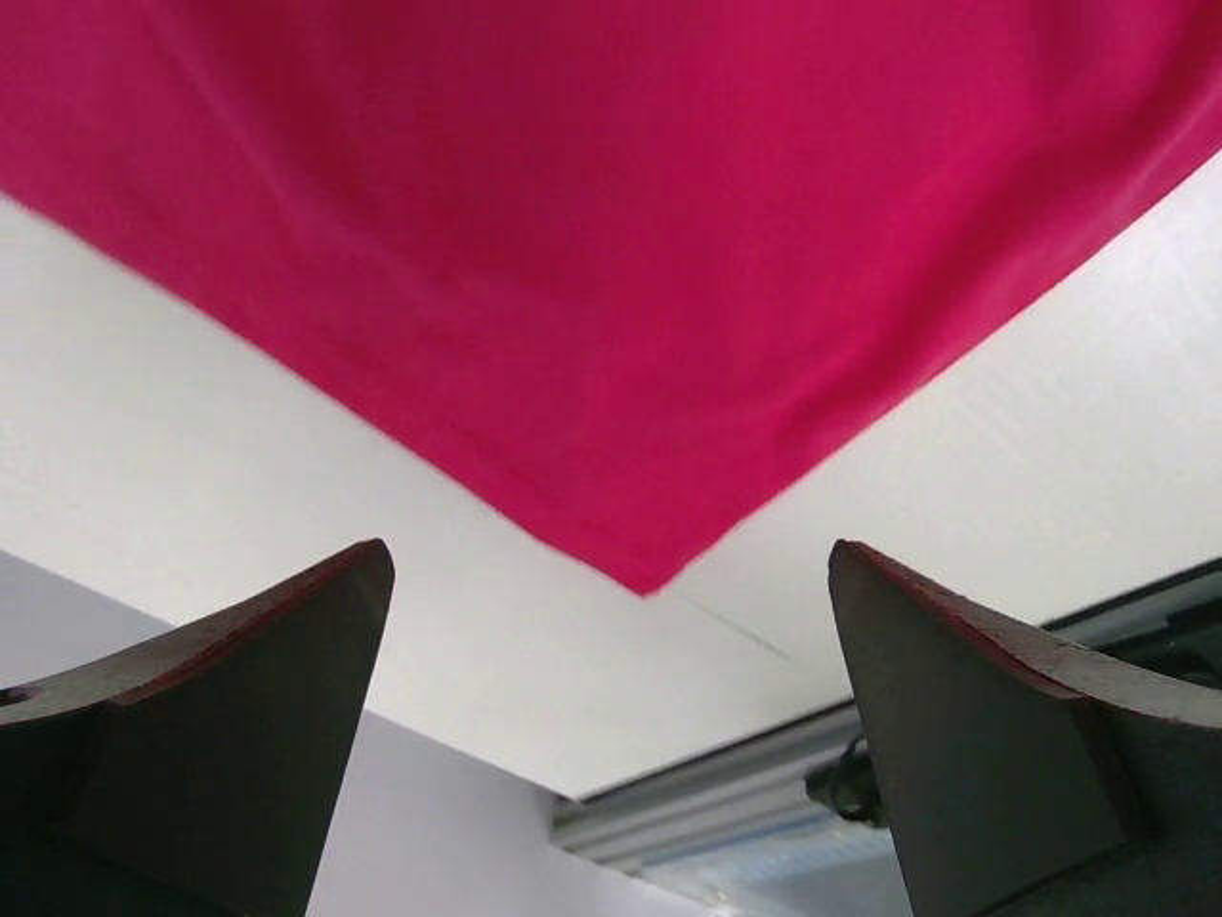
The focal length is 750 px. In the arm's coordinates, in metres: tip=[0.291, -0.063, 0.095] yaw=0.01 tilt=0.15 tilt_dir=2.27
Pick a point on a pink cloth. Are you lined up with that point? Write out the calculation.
Pink cloth: at (621, 253)
Spot straight below the gripper: (641, 317)
Offset right in the picture ≈ -0.006 m
Offset up in the picture ≈ 0.020 m
Picture right, in the arm's axes = (cos(yaw), sin(yaw)) = (cos(0.01), sin(0.01)) = (1.000, 0.010)
Picture up, in the arm's axes = (-sin(yaw), cos(yaw)) = (-0.010, 1.000)
Move = offset right * picture right + offset up * picture up = -0.006 * (1.000, 0.010) + 0.020 * (-0.010, 1.000) = (-0.006, 0.020) m
Goal = tip + move = (0.291, -0.063) + (-0.006, 0.020) = (0.285, -0.043) m
Length of the move = sqrt((-0.006)^2 + 0.020^2) = 0.021 m
Lined up (within 0.02 m)? 0.021 >= 0.02, so no
